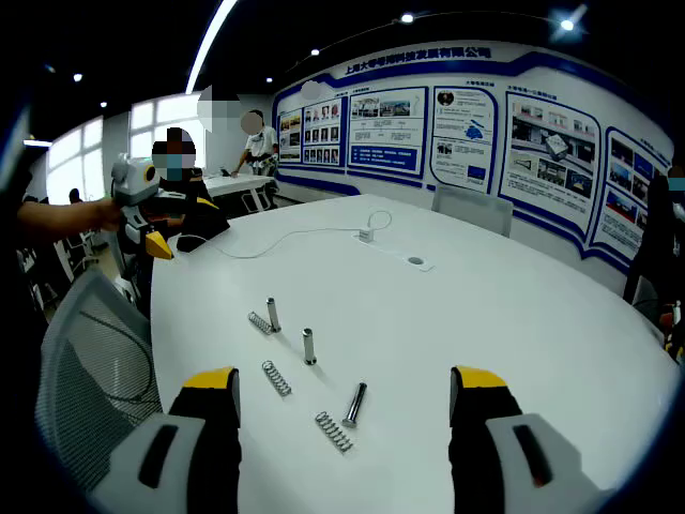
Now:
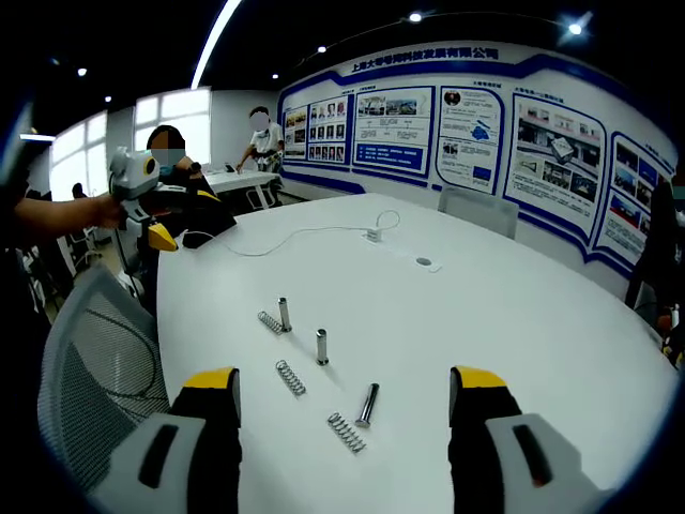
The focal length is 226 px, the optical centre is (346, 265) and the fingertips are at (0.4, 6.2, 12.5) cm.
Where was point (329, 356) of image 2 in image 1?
[316, 356]
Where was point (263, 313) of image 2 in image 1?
[253, 313]
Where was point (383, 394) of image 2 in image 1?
[370, 393]
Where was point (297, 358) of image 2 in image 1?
[284, 358]
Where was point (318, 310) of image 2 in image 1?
[308, 309]
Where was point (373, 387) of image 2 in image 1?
[360, 386]
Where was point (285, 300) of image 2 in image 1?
[273, 300]
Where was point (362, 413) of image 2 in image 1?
[349, 413]
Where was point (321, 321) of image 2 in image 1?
[309, 322]
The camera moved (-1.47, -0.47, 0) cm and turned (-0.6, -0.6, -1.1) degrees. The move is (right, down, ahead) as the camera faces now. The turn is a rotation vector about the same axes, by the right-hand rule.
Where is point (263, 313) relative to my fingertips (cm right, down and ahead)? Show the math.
Match in image 1: (253, 313)
Lens distortion: small
Without the rotation = (253, 313) rotated by (0.6, 0.6, 1.1) degrees = (255, 309)
Disparity in x = 255 - 263 = -8 px, too small to triangulate
Depth by eye ≈ 34.7 cm
Right of the camera ≈ -13.5 cm
Down from the camera ≈ 7.8 cm
Offset = (right, down, depth) - fingertips = (-13.5, 7.8, 34.7) - (0.4, 6.2, 12.5) = (-13.9, 1.6, 22.2) cm
Between the fingers? no
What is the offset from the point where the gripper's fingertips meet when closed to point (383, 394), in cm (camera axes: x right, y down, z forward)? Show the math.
Match in image 1: (370, 393)
Lens distortion: too large to triangulate
Depth by eye ≈ 24.3 cm
Right of the camera ≈ 4.5 cm
Down from the camera ≈ 15.8 cm
Offset = (right, down, depth) - fingertips = (4.5, 15.8, 24.3) - (0.4, 6.2, 12.5) = (4.1, 9.6, 11.8) cm
Between the fingers? no
